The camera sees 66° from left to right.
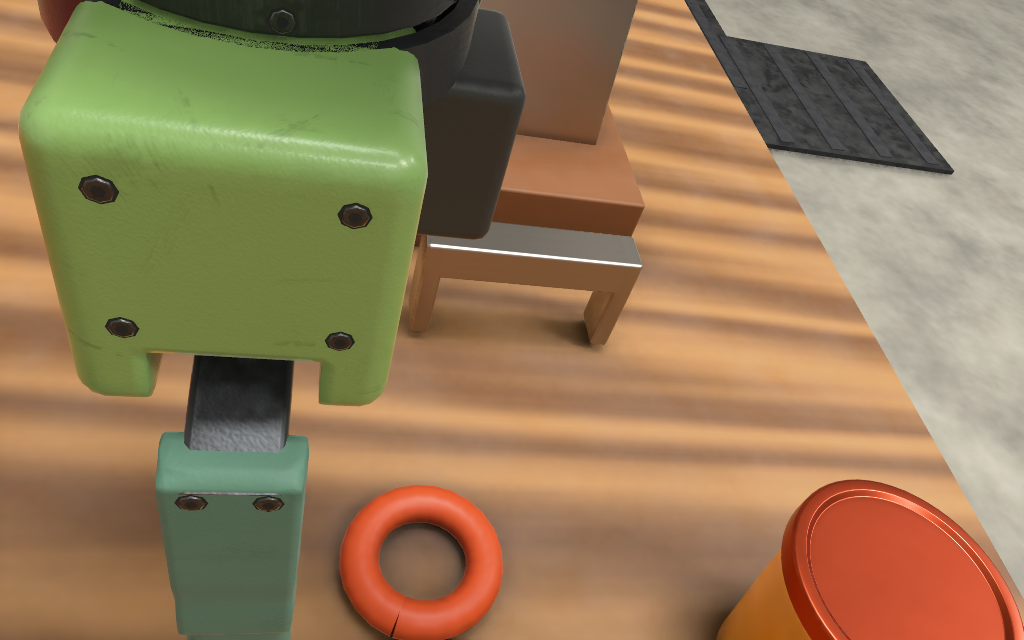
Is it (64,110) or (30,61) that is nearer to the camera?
(64,110)

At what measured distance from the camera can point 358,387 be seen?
0.127 m

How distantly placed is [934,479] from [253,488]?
0.416 m

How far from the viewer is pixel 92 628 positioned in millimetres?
284

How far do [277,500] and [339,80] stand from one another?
6.9 cm

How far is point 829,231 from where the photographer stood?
2188 mm

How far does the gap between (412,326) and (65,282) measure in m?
0.304

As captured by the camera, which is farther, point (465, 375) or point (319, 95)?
point (465, 375)

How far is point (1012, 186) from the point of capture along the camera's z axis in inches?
104.40

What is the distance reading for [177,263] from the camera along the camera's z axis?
0.339ft

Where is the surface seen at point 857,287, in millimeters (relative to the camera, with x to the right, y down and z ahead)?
(893, -84, 2035)

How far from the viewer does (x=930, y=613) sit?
0.874 ft

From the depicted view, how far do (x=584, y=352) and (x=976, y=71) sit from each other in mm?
3624

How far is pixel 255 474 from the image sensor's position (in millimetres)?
128

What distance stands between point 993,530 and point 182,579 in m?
1.792

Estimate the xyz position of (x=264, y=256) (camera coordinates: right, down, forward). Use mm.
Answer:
(-33, -8, 104)

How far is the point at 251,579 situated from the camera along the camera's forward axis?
15.0 centimetres

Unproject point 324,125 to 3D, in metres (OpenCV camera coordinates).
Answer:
(-0.023, -0.024, 0.098)

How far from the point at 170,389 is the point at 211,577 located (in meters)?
0.235

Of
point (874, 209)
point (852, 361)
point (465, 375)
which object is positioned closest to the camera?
point (465, 375)

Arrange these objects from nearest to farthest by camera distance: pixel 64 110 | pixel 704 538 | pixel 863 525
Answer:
pixel 64 110, pixel 863 525, pixel 704 538

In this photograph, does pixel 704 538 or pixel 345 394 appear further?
pixel 704 538

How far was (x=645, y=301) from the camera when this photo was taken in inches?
18.89
